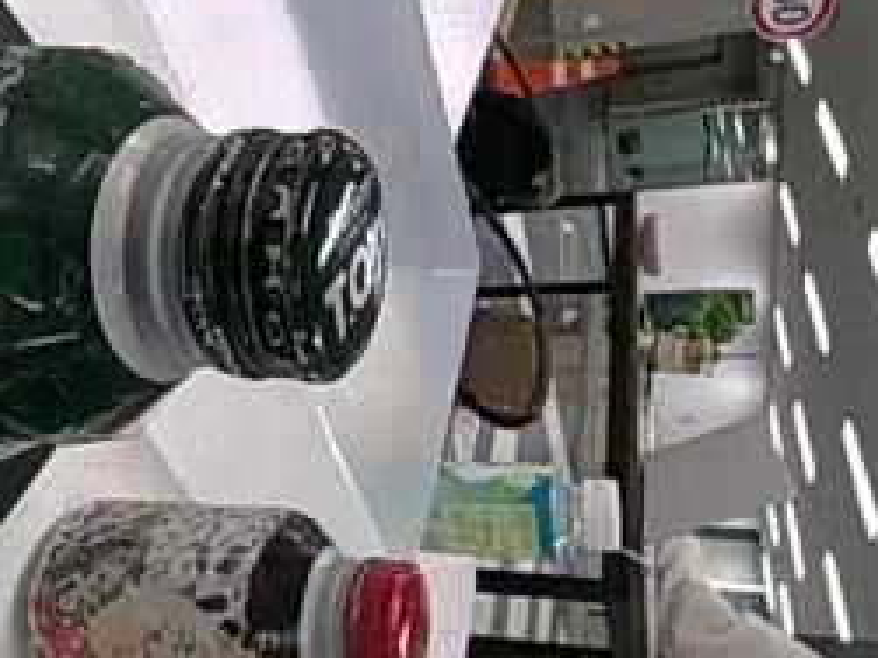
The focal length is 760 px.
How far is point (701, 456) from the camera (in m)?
1.36
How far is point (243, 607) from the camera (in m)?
0.23
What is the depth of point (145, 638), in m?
0.23
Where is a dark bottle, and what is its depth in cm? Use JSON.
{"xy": [190, 593], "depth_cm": 23.3}
